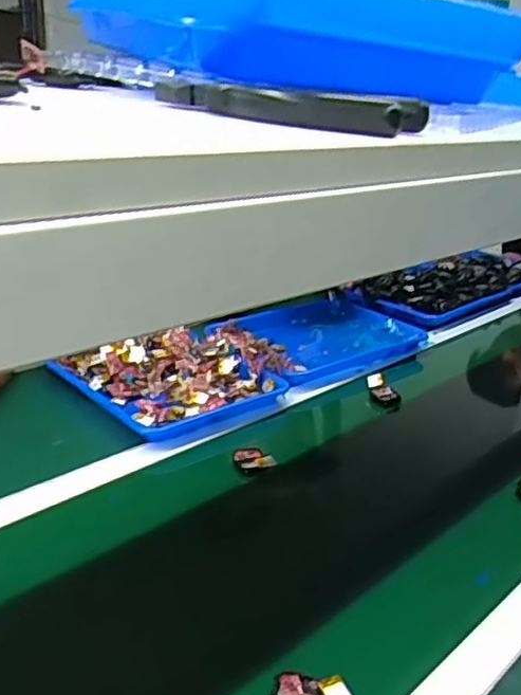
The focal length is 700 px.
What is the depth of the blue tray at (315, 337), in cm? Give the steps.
Edge pixels: (230, 321), (426, 340)
True size ≈ 34.0 cm
Size in the image = √((426 - 230)² + (340 - 321)²) = 197 px
Distance from the camera = focal length · true size / size in the image = 700 · 34.0 / 197 = 120.8 cm
